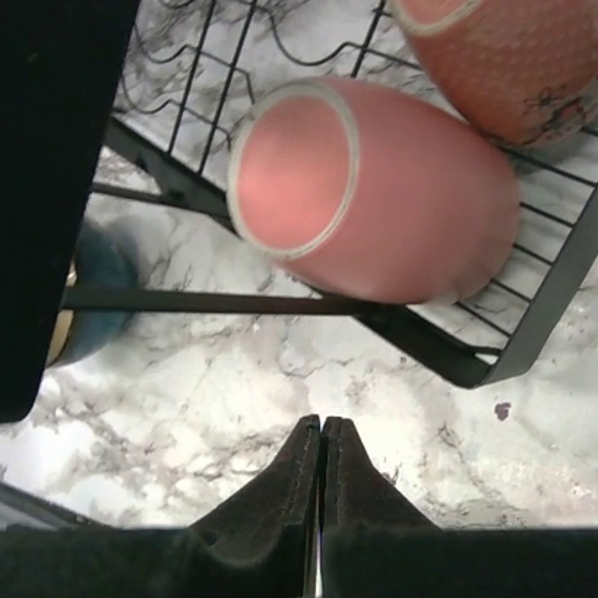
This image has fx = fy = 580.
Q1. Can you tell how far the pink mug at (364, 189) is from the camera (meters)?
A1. 0.171 m

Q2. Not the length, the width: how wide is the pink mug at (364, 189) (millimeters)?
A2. 71 mm

